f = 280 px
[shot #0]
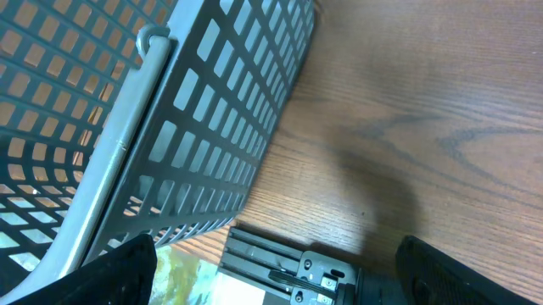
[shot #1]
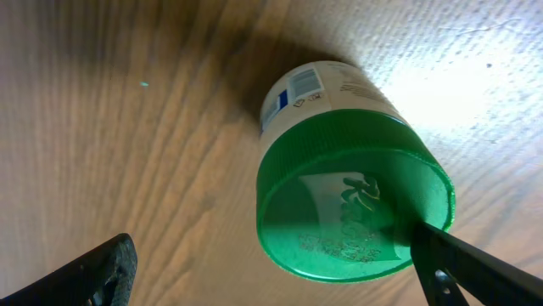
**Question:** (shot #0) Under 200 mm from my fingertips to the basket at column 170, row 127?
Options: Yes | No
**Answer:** Yes

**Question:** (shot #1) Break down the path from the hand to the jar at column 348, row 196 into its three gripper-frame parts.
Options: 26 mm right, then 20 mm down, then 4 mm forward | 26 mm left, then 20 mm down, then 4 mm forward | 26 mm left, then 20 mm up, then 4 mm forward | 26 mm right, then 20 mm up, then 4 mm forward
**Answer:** 26 mm right, then 20 mm up, then 4 mm forward

